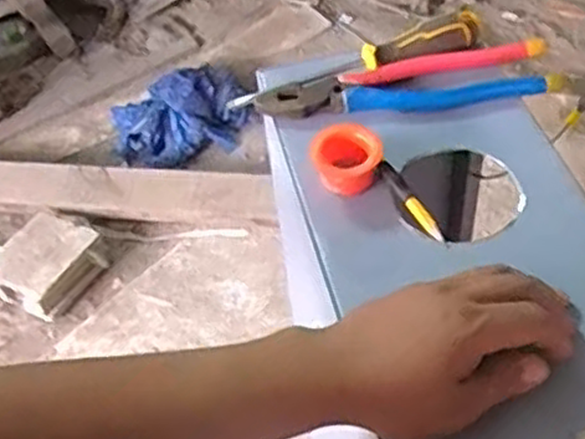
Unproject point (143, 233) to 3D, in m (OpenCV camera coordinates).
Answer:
(-0.351, 0.030, 1.896)

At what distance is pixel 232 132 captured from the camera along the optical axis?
2002mm

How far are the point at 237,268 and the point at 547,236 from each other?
1.286 meters

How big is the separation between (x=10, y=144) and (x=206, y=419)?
1822 millimetres

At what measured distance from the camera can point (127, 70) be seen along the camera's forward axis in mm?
2189

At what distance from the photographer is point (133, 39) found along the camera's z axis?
223.3cm

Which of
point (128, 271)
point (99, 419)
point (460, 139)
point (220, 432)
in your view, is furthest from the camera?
point (128, 271)

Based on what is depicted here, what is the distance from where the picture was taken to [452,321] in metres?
0.436

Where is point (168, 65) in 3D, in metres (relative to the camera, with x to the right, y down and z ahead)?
(-0.345, -0.432, 2.188)

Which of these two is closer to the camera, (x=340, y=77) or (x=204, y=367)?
(x=204, y=367)

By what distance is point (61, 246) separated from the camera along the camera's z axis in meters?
1.747

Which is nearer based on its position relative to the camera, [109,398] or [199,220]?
[109,398]

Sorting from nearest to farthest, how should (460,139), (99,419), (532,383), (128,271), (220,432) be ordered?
(99,419), (220,432), (532,383), (460,139), (128,271)

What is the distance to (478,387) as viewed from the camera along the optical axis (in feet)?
1.454

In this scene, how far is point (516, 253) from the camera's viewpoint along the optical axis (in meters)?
0.541

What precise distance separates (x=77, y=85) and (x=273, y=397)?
74.41 inches

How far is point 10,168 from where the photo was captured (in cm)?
196.1

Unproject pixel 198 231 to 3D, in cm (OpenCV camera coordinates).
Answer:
(-21.3, 2.6, 181.6)

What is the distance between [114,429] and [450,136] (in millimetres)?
358

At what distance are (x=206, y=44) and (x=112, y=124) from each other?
427mm

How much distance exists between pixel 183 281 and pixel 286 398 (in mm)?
1414

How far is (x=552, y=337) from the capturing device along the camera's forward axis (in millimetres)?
455

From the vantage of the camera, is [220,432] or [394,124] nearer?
[220,432]
